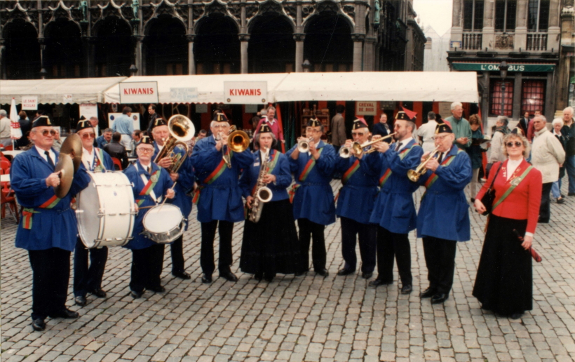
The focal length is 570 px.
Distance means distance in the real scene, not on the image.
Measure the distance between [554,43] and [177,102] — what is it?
59.6 feet

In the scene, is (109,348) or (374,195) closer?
(109,348)

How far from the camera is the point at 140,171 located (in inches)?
238

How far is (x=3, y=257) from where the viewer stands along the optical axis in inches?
313

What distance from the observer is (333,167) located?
6680 millimetres

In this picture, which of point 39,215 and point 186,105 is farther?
point 186,105

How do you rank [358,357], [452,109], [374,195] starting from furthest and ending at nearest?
[452,109], [374,195], [358,357]

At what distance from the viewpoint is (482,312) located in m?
5.71

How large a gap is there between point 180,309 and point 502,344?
3.11 metres

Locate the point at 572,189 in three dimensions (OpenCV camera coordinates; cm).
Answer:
(626, 18, 1242)

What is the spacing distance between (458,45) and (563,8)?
4.80 meters

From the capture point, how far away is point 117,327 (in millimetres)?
5359

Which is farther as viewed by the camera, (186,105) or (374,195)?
(186,105)

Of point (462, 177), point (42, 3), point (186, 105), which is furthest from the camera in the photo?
point (42, 3)

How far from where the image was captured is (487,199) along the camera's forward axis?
5.66 m

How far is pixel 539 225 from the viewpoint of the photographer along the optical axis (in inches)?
381

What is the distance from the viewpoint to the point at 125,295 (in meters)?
6.31

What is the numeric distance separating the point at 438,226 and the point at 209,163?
2.63 meters

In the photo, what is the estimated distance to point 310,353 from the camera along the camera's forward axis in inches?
187

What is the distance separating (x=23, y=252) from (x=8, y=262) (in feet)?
1.60

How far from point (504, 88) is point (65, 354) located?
25.7m

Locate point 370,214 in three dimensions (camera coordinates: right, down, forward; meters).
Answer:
(0.97, 0.39, 6.62)

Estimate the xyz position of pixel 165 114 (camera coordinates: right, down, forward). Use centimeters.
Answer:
(-465, -253, 2162)
